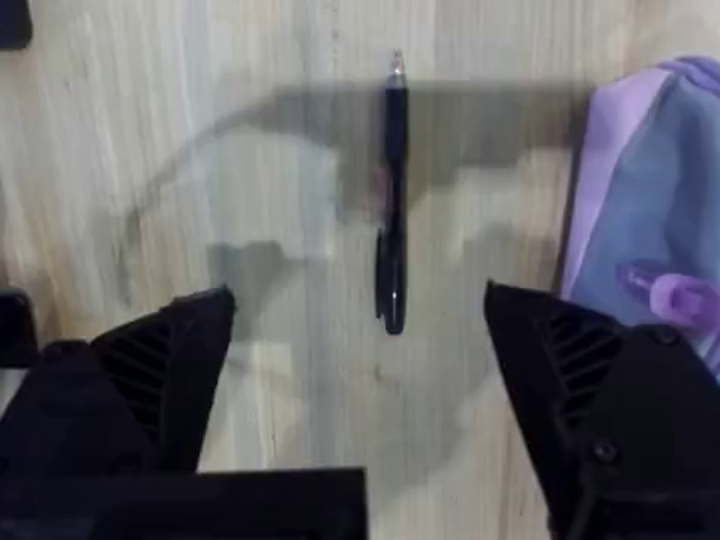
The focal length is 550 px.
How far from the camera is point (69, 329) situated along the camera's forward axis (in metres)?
0.32

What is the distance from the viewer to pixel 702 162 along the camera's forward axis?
20.7cm

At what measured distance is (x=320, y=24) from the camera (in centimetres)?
25.9

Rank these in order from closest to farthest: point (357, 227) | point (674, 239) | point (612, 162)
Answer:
1. point (674, 239)
2. point (612, 162)
3. point (357, 227)

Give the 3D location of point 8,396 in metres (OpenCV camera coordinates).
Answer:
(-0.212, 0.077, 0.330)

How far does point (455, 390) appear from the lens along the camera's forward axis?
0.32 metres

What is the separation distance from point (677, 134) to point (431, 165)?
10.8 cm

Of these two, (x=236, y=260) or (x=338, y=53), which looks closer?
(x=338, y=53)

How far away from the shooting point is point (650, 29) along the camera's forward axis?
0.25 m

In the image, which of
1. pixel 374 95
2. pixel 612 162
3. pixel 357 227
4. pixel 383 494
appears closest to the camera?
pixel 612 162

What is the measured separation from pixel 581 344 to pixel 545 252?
111 mm

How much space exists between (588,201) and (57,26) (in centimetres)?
26.9

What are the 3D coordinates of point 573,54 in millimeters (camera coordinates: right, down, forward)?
(101, -102, 258)

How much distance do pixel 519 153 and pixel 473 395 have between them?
0.14m

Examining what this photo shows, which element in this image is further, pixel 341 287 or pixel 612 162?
pixel 341 287

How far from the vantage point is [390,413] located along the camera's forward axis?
0.32 metres

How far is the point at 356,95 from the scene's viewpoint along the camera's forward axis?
0.881ft

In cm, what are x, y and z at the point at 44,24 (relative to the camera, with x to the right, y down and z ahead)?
(-15.4, -12.0, 26.5)

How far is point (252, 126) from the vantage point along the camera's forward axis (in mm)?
275

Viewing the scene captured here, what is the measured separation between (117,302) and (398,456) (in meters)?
0.19

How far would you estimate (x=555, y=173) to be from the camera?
0.28 m

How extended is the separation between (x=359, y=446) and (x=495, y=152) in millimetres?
187

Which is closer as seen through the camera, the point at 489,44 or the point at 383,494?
the point at 489,44
